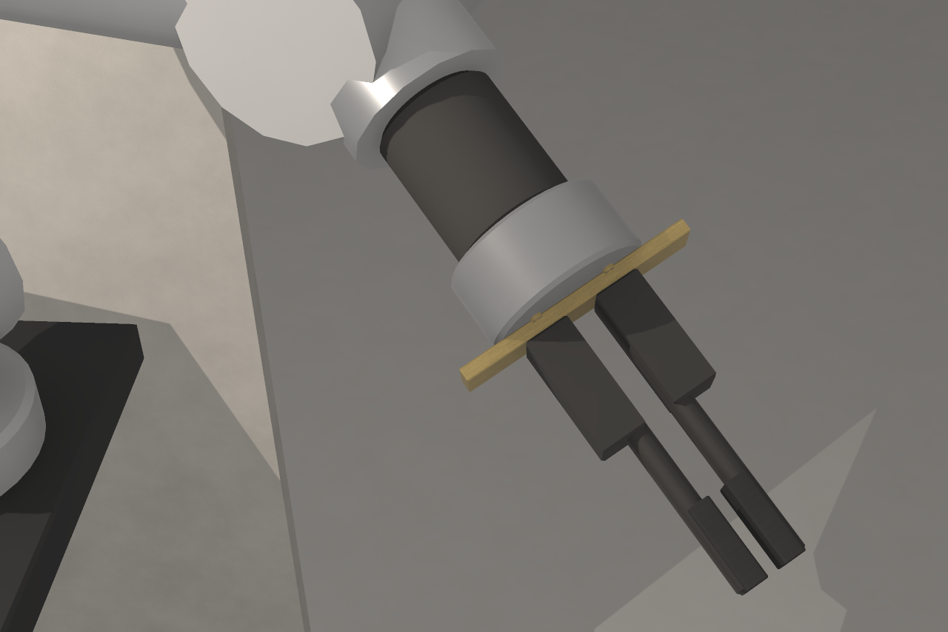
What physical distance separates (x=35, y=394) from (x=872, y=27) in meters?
2.431

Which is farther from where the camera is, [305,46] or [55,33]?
[55,33]

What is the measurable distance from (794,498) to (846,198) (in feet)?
2.333

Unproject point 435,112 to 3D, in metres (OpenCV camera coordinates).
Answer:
(-0.015, -0.079, 0.579)

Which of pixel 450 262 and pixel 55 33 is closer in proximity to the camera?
pixel 55 33

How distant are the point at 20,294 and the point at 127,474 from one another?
0.518 m

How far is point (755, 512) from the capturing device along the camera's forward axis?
549mm

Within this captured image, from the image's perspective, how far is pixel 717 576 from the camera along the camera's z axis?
1.822 m

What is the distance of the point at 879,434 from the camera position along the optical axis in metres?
2.010

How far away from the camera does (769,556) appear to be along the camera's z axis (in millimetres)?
559

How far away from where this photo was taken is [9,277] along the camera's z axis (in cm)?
75.1

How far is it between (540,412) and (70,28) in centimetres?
148.4

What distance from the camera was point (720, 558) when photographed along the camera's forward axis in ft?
1.798

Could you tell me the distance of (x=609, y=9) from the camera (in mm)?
3007

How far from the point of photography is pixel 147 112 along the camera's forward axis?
1.029 meters

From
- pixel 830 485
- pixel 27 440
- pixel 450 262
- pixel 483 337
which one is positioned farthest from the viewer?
pixel 450 262

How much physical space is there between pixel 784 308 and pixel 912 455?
0.341 meters

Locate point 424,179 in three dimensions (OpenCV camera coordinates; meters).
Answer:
(-0.020, -0.054, 0.583)

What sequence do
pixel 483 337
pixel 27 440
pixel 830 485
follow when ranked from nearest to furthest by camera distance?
pixel 27 440, pixel 830 485, pixel 483 337

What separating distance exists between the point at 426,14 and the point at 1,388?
0.344 metres

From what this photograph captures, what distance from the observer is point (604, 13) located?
2.995 meters

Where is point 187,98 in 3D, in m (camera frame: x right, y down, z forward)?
(-0.196, -0.149, 1.019)

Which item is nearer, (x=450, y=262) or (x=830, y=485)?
(x=830, y=485)
